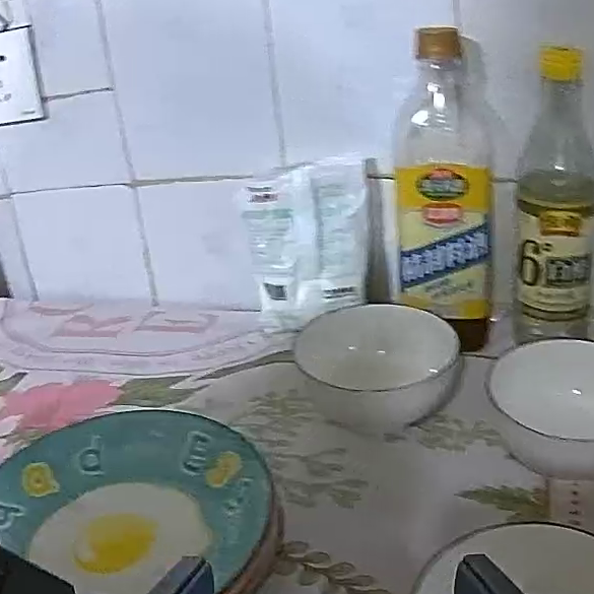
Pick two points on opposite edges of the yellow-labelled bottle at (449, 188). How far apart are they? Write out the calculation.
Real size: about 7.2 cm
Edge pixels: (396, 186), (491, 190)
Apparent size = sqrt((491 - 396)^2 + (190 - 186)^2) = 95 px
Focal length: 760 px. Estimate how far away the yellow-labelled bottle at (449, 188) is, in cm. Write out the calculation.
Depth = focal length * real size / apparent size = 760 * 7.2 / 95 = 57.6 cm
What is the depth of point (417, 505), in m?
0.483
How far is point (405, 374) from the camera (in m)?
0.565
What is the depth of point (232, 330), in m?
0.690
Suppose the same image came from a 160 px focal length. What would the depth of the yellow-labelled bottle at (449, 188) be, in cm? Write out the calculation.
Depth = focal length * real size / apparent size = 160 * 7.2 / 95 = 12.1 cm
